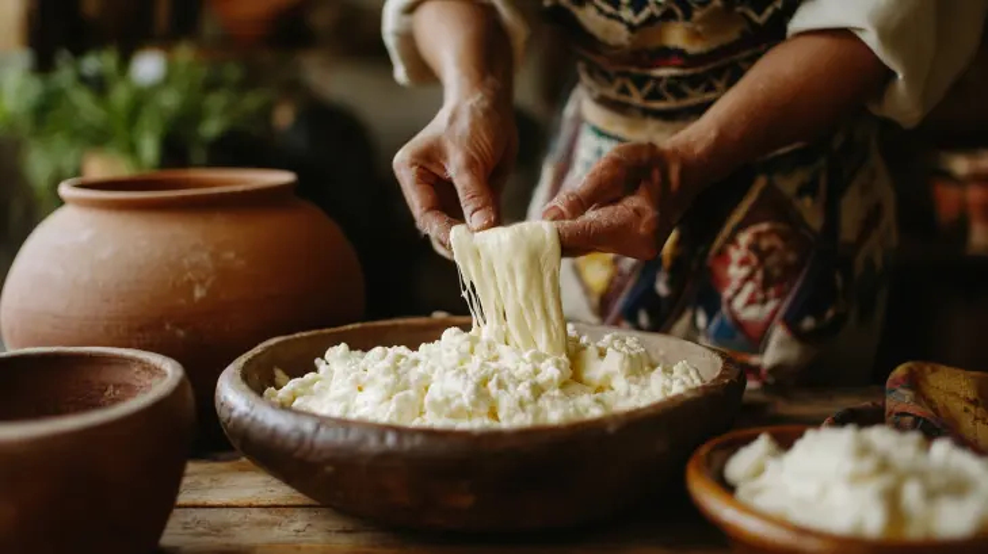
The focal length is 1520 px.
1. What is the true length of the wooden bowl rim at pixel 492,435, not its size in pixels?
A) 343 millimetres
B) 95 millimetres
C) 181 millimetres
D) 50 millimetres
A
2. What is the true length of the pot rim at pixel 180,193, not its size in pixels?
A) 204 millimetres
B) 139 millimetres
A
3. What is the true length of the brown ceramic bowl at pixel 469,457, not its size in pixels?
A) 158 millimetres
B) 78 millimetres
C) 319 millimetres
C
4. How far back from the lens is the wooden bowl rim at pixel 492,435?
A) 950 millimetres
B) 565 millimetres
A
